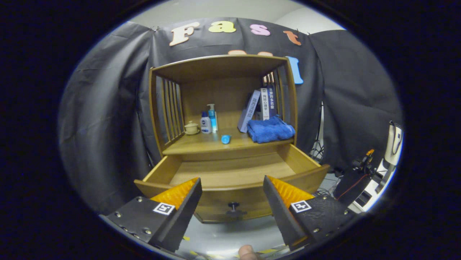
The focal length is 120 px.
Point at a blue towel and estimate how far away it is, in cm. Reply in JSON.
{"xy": [269, 130], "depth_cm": 41.9}
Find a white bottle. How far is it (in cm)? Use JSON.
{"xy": [205, 122], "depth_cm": 64.0}
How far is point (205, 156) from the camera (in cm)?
53.7
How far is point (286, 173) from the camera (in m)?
0.398
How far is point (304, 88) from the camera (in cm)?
77.9
